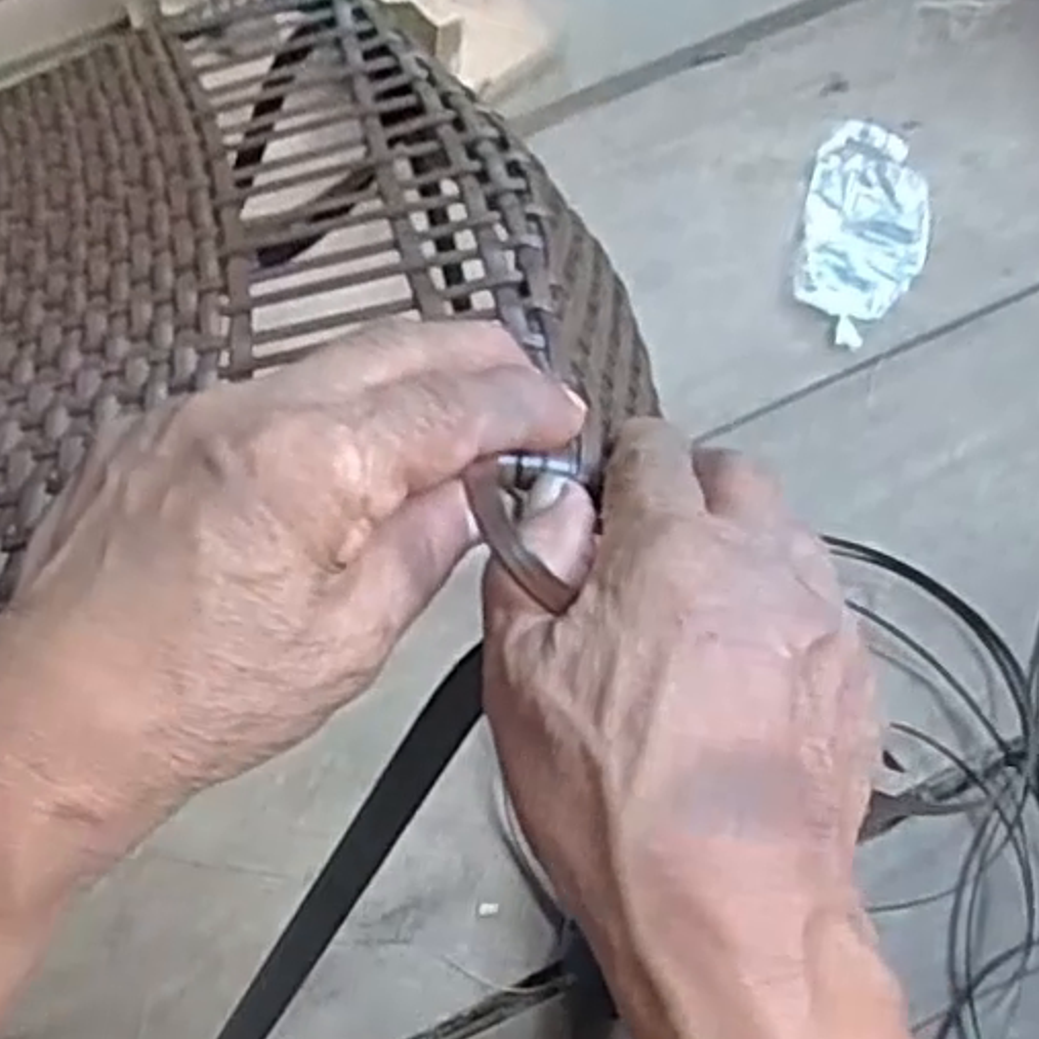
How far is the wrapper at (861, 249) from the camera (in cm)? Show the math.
Edge pixels: (882, 126), (847, 350)
Real span ≈ 18.2 cm
Apparent span = √((882 - 847)² + (350 - 126)²) = 227 px
Focal length ≈ 1220 px
Depth = focal length × real span / apparent span = 1220 × 18.2 / 227 = 97.8 cm
